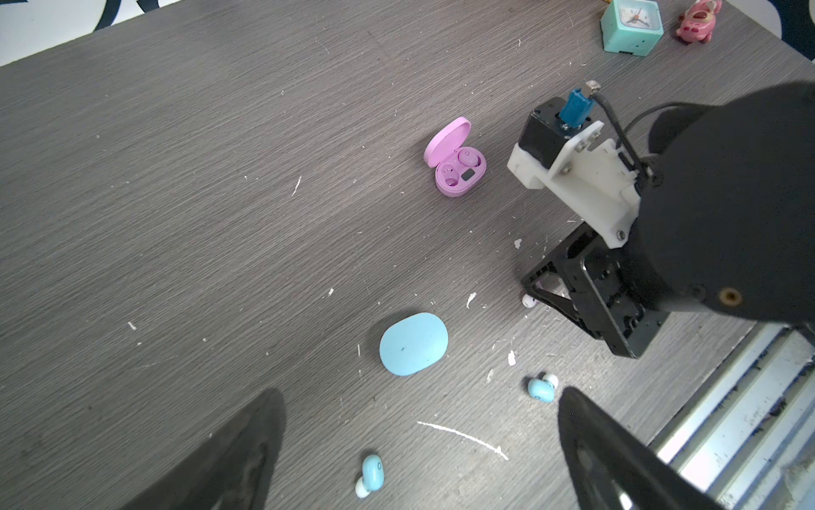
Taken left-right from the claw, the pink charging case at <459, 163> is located 0.047 metres right.
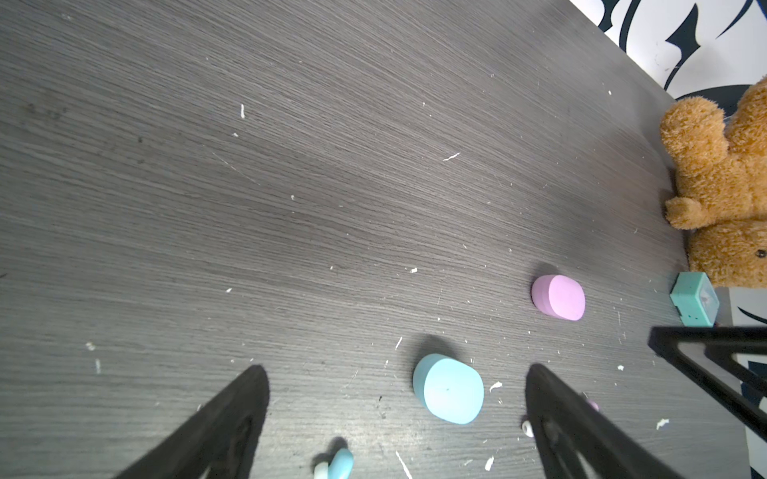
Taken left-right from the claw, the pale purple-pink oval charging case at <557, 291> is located 0.170 metres right.
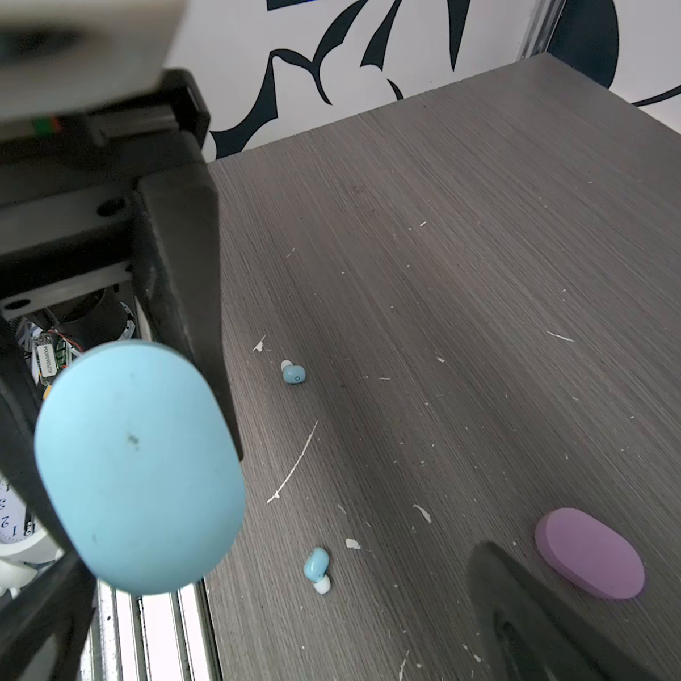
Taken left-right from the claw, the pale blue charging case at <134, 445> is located 0.038 metres left.
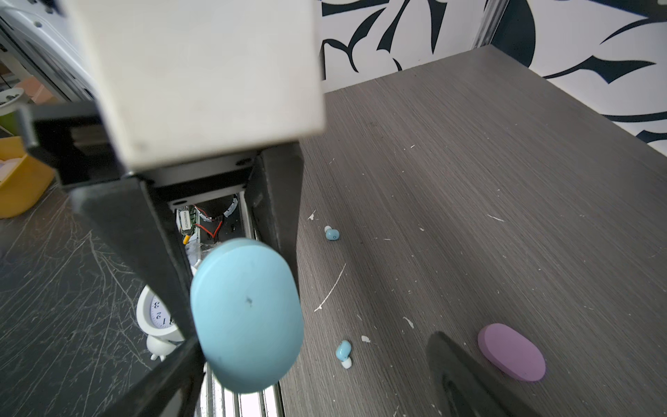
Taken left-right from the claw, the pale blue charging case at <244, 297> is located 0.033 metres left.
